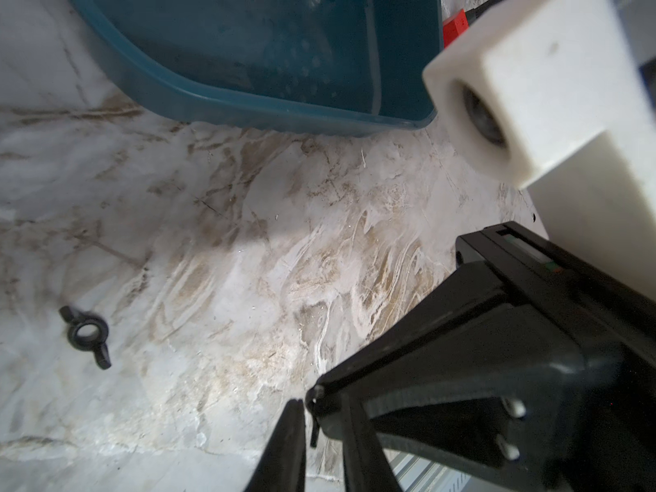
Between the tabletop located at (234, 263) and the point at (111, 83), what's the distance? Answer: 11.3 centimetres.
If I'm looking through this camera, how far away is the tabletop located at (234, 263)? Answer: 18.9 centimetres.
Along the viewing direction, how far away is the point at (338, 446)? Answer: 24.9 centimetres.
is the wing nut located at (86, 336) further away than 28 centimetres from cam
(Y/N) Answer: N.
